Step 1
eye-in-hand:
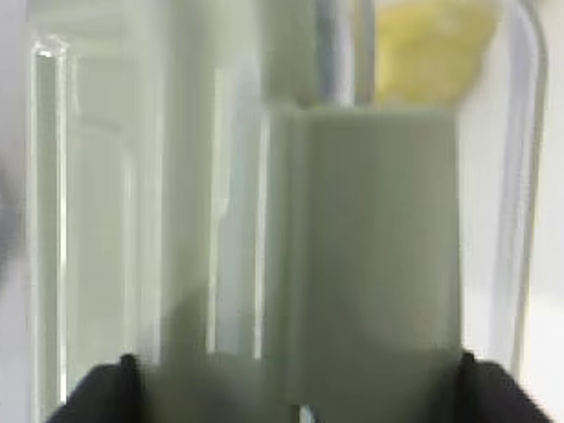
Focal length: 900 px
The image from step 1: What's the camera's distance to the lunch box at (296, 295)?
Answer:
3.7 inches
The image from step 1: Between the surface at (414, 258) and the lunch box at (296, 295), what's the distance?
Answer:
0.6 inches
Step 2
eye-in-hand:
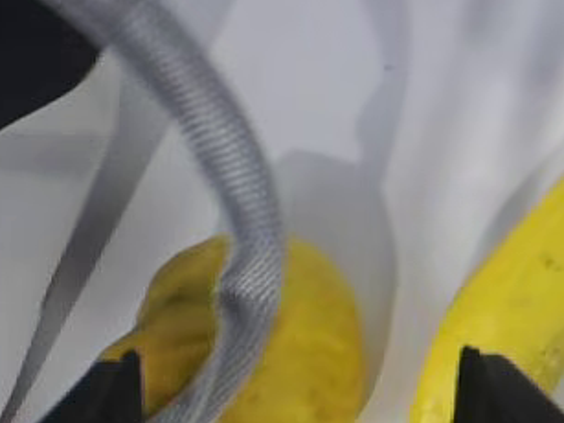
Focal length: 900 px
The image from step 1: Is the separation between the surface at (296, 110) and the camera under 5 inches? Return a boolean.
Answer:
True
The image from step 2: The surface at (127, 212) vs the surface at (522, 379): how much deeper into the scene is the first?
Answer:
9.4 inches
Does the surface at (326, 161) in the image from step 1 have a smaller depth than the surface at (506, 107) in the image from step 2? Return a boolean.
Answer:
True
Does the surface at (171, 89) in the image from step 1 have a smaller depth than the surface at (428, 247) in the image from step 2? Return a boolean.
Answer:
True
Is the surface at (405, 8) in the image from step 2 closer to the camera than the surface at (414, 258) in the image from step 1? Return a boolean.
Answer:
False
